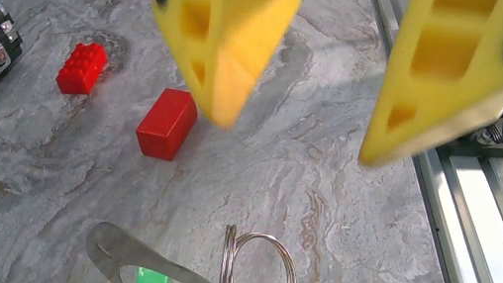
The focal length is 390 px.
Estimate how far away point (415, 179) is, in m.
0.302
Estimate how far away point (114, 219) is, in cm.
30.2
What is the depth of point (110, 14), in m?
0.523
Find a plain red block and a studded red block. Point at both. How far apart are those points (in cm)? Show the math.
Plain red block: pixel (167, 123), depth ~ 32.7 cm
Studded red block: pixel (80, 71), depth ~ 40.0 cm
Difference across the image ~ 11.7 cm
Depth difference = 40.0 - 32.7 = 7.3 cm
Straight-line distance = sqrt(difference across the image**2 + depth difference**2) = sqrt(11.7**2 + 7.3**2) = 13.8 cm
